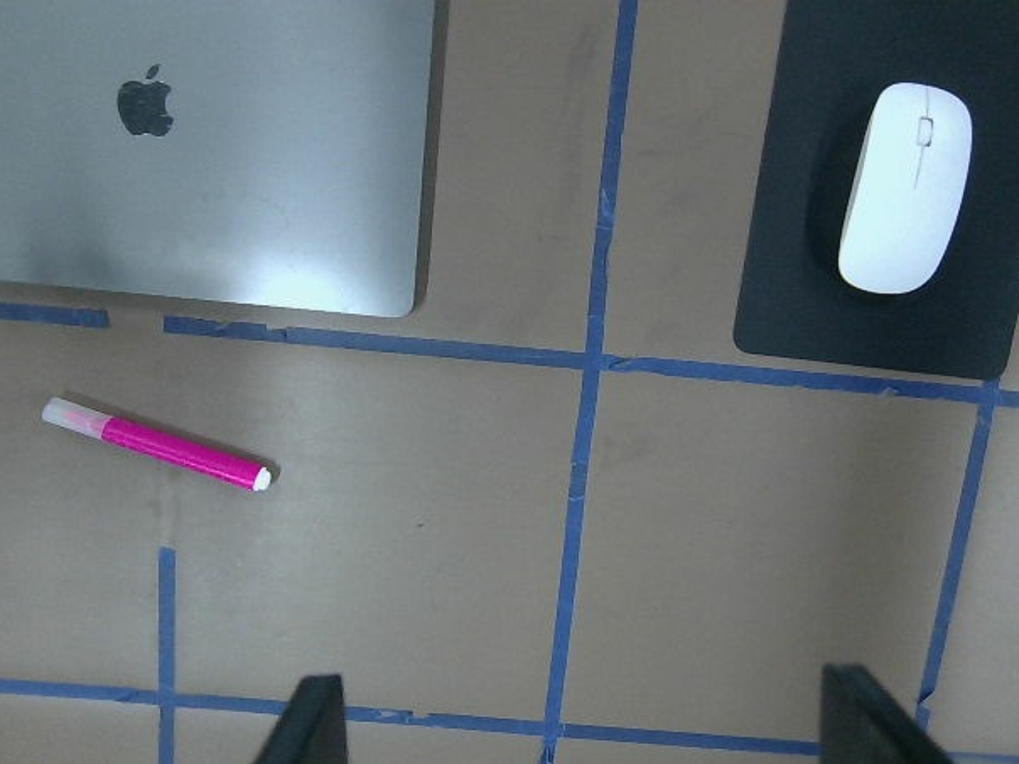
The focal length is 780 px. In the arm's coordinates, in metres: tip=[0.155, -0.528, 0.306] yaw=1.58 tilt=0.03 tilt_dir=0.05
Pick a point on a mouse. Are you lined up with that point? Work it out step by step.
Mouse: pixel (911, 172)
Where the gripper would land: (541, 437)
Error right in the image: about 0.200 m
Error up in the image: about 0.147 m
Image right, in the arm's axes = (cos(yaw), sin(yaw)) = (cos(1.58), sin(1.58)) = (-0.009, 1.000)
Image up, in the arm's axes = (-sin(yaw), cos(yaw)) = (-1.000, -0.009)
Move = error right * image right + error up * image up = 0.200 * (-0.009, 1.000) + 0.147 * (-1.000, -0.009) = (-0.149, 0.199) m
Goal = tip + move = (0.155, -0.528) + (-0.149, 0.199) = (0.006, -0.329) m
Distance to move = sqrt((-0.149)^2 + 0.199^2) = 0.249 m
Lined up (within 0.02 m)? 0.249 >= 0.02, so no
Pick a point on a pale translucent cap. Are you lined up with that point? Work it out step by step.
Pale translucent cap: pixel (83, 420)
Where the gripper would land: (541, 437)
Error right in the image: about -0.268 m
Error up in the image: about 0.014 m
Image right, in the arm's axes = (cos(yaw), sin(yaw)) = (cos(1.58), sin(1.58)) = (-0.009, 1.000)
Image up, in the arm's axes = (-sin(yaw), cos(yaw)) = (-1.000, -0.009)
Move = error right * image right + error up * image up = -0.268 * (-0.009, 1.000) + 0.014 * (-1.000, -0.009) = (-0.012, -0.268) m
Goal = tip + move = (0.155, -0.528) + (-0.012, -0.268) = (0.143, -0.796) m
Distance to move = sqrt((-0.012)^2 + (-0.268)^2) = 0.268 m
Lined up (within 0.02 m)? 0.268 >= 0.02, so no
